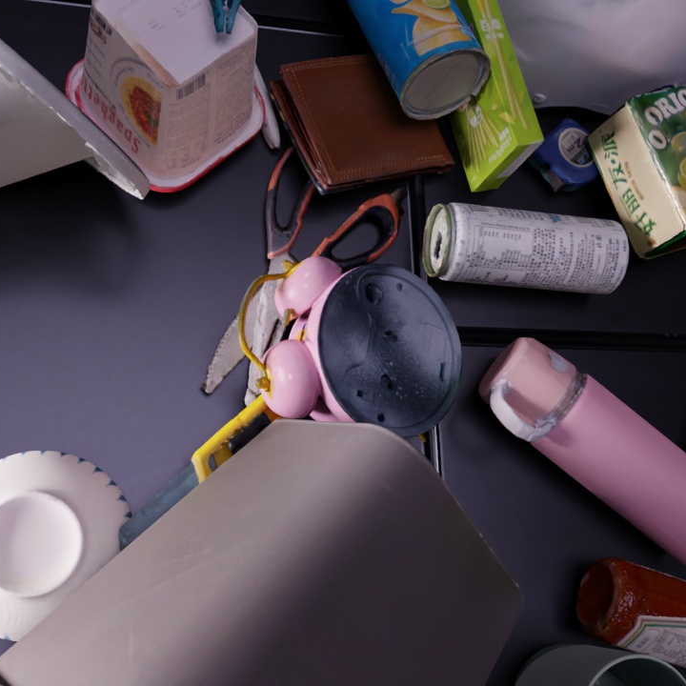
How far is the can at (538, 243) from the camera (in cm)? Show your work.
Edge pixels: (423, 239), (628, 259)
True size ≈ 15.6 cm
Size in the image = √((628 − 423)² + (259 − 239)²) = 206 px
Focal length ≈ 870 px
Depth = focal length × true size / size in the image = 870 × 15.6 / 206 = 65.9 cm
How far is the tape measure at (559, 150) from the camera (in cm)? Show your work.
Edge pixels: (547, 134), (589, 183)
True size ≈ 5.2 cm
Size in the image = √((589 − 547)² + (183 − 134)²) = 65 px
Depth = focal length × true size / size in the image = 870 × 5.2 / 65 = 69.6 cm
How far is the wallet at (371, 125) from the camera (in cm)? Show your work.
Edge pixels: (270, 85), (453, 163)
True size ≈ 14.9 cm
Size in the image = √((453 − 270)² + (163 − 85)²) = 199 px
Depth = focal length × true size / size in the image = 870 × 14.9 / 199 = 65.1 cm
